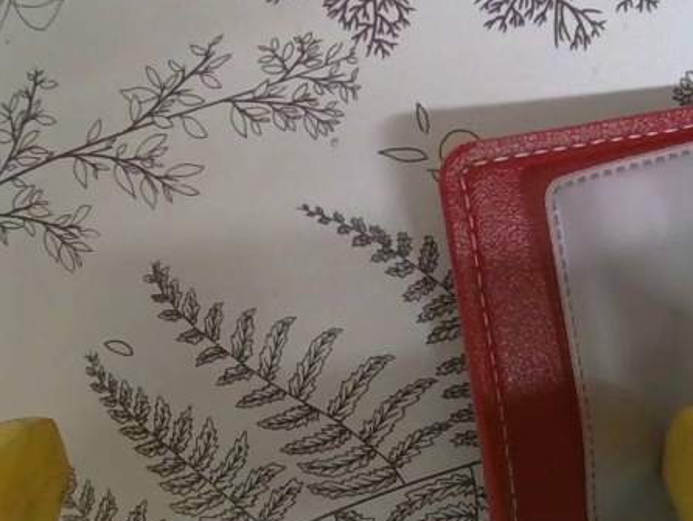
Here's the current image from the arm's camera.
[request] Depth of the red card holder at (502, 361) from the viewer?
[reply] 9.3 centimeters
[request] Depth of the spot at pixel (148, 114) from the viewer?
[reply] 10.4 centimeters
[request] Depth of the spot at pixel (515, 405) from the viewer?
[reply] 9.4 centimeters
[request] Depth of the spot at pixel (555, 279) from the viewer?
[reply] 9.1 centimeters
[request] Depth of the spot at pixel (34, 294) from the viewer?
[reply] 10.8 centimeters
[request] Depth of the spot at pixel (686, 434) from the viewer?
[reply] 8.9 centimeters
